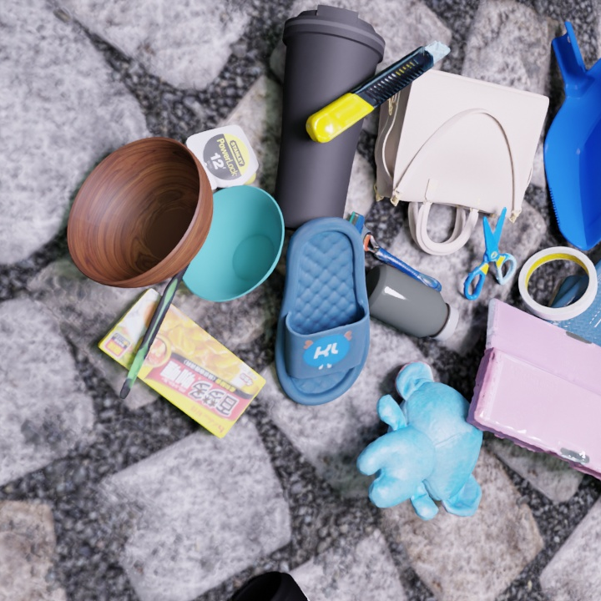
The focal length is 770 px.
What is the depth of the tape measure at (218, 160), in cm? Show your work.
Opposite edges: (211, 129), (240, 185)
Actual size across the line of sight ≈ 6.5 cm
Apparent size = √((240 - 211)² + (185 - 129)²) = 63 px
Distance from the camera = focal length × actual size / apparent size = 770 × 6.5 / 63 = 79.4 cm
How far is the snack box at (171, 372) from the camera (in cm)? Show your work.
Opposite edges: (123, 315), (244, 412)
Actual size across the line of sight ≈ 15.5 cm
Apparent size = √((244 - 123)² + (412 - 315)²) = 155 px
Distance from the camera = focal length × actual size / apparent size = 770 × 15.5 / 155 = 77.0 cm
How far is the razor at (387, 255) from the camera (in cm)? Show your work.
Opposite edges: (349, 214), (440, 292)
Actual size across the line of sight ≈ 13.6 cm
Apparent size = √((440 - 349)² + (292 - 214)²) = 120 px
Distance from the camera = focal length × actual size / apparent size = 770 × 13.6 / 120 = 87.3 cm
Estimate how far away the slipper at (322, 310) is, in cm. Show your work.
Opposite edges: (329, 217), (320, 404)
Actual size across the line of sight ≈ 19.3 cm
Apparent size = √((329 - 320)² + (404 - 217)²) = 187 px
Distance from the camera = focal length × actual size / apparent size = 770 × 19.3 / 187 = 79.5 cm
